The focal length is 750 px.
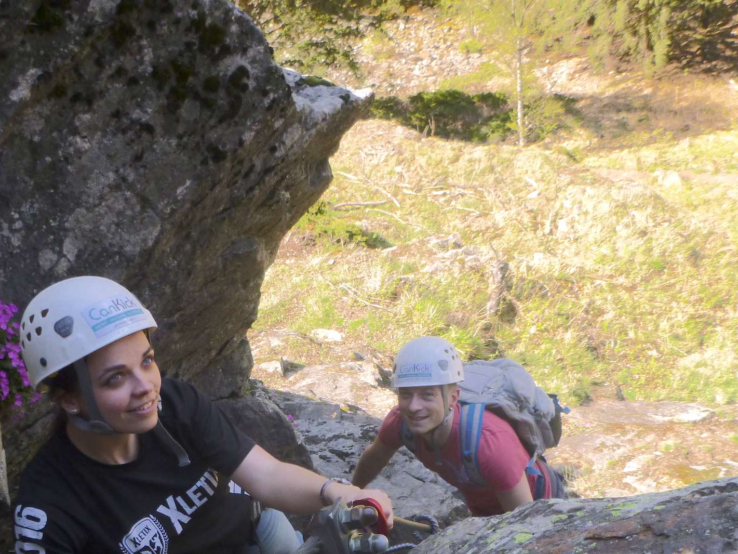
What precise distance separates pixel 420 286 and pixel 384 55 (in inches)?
642

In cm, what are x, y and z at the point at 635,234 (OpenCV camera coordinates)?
(515, -83, 1479)

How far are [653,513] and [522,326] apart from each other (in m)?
11.2

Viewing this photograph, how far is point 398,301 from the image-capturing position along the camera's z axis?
12473mm

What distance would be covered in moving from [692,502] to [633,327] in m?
11.7

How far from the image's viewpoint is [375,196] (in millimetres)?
17681

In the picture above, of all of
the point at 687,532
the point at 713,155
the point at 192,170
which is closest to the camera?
the point at 687,532

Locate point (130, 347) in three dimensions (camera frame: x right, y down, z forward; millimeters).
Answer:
(-778, 229, 2410)

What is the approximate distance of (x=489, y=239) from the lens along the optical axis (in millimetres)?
15543

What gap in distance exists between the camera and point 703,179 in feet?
55.3

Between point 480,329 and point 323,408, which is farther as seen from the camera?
point 480,329

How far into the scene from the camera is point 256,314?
17.3ft

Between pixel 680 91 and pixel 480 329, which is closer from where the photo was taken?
pixel 480 329

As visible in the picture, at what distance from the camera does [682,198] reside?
52.9 feet

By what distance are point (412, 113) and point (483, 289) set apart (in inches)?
440

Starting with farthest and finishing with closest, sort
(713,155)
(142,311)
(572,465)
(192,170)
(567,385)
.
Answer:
(713,155)
(567,385)
(572,465)
(192,170)
(142,311)

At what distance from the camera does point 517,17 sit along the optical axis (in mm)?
21732

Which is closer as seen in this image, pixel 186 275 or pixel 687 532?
pixel 687 532

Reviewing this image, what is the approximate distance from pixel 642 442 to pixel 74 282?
8401mm

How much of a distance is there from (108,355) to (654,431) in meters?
8.82

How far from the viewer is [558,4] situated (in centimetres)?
2278

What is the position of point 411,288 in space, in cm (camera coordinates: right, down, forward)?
(71, 19, 1279)

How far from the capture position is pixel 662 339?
40.9ft
